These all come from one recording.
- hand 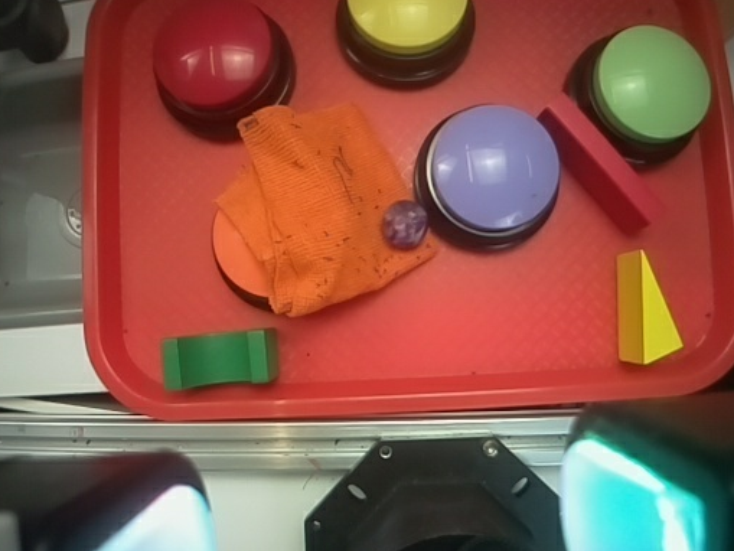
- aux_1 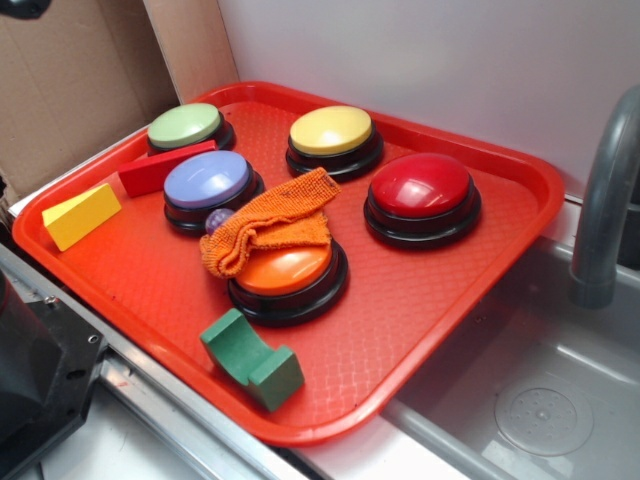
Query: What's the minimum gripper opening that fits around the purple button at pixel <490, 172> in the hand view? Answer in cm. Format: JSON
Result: {"result_cm": 7.8}
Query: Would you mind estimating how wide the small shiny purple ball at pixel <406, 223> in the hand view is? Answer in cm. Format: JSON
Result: {"result_cm": 2.5}
